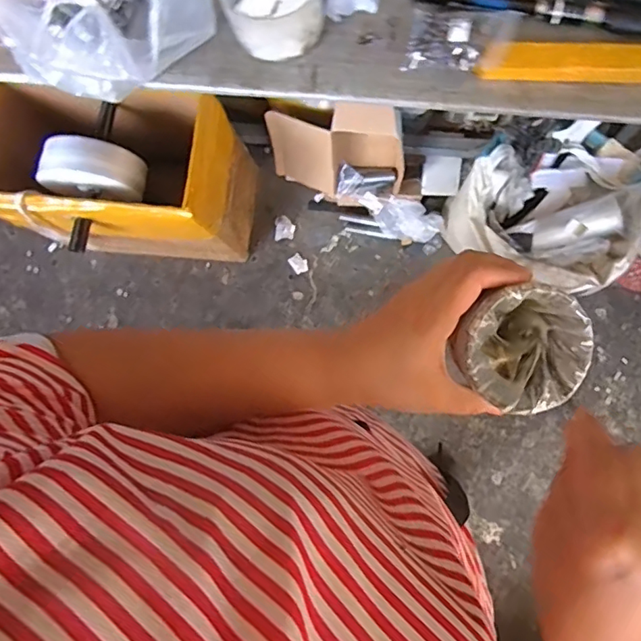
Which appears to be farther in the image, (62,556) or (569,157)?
(569,157)

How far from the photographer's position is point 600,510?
0.22m

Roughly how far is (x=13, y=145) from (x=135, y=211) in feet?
0.86

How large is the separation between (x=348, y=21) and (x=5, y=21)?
37.7 cm

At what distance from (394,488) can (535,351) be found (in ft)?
0.40

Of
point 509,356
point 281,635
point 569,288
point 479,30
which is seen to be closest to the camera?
point 281,635

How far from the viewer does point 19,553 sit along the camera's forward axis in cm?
20.2

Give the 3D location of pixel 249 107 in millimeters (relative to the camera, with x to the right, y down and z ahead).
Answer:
(-154, -485, 1173)

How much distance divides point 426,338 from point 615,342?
116.3cm

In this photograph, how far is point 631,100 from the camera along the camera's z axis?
544mm

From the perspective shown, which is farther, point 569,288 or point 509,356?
point 569,288

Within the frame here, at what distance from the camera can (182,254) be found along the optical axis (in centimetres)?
139.9

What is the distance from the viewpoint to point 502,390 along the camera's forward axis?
0.33 metres

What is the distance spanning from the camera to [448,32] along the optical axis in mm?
552

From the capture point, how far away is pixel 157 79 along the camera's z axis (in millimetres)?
623

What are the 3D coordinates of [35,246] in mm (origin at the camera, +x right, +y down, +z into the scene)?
(-744, -206, 1491)

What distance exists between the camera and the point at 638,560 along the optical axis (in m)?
0.21

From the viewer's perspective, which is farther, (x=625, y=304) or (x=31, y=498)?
(x=625, y=304)

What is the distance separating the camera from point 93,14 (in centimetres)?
55.5

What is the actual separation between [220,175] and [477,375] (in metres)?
0.94

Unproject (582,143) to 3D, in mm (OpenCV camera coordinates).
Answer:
(506, -342, 931)

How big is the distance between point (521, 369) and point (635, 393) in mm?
1121

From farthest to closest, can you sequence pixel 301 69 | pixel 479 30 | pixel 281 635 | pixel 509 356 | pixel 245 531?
pixel 301 69
pixel 479 30
pixel 509 356
pixel 245 531
pixel 281 635
